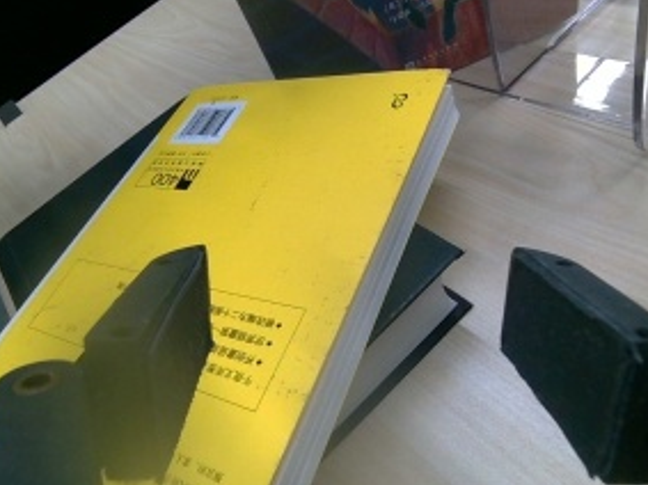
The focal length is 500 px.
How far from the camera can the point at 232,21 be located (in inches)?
17.29

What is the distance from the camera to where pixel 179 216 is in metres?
0.205

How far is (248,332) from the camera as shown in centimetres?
15.5

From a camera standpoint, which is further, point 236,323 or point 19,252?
point 19,252

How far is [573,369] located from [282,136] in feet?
0.525

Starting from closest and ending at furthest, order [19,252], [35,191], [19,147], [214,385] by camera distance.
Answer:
1. [214,385]
2. [19,252]
3. [35,191]
4. [19,147]

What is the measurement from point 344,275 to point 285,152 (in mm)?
72

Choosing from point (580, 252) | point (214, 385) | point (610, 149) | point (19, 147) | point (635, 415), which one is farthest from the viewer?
point (19, 147)

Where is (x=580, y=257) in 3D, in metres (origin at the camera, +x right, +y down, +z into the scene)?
(0.101, 0.006, 0.198)

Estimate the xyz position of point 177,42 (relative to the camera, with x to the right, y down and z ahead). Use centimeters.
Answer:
(-13.4, -18.3, 45.2)

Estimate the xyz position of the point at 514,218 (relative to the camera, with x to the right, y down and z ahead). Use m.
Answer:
(0.083, -0.010, 0.219)

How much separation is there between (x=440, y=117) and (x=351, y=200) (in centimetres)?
5.4

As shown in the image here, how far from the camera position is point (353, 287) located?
152mm

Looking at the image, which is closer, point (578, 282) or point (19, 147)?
point (578, 282)

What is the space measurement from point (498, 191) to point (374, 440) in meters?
0.125

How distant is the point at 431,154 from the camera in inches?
7.59

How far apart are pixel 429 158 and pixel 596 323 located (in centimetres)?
12.5

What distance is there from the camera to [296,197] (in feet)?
0.612

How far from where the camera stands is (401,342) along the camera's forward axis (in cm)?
18.5

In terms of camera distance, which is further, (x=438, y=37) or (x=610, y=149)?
(x=438, y=37)

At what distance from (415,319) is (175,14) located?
0.442 metres

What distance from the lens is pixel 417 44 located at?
0.277 m

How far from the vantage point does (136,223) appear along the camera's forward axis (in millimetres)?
214
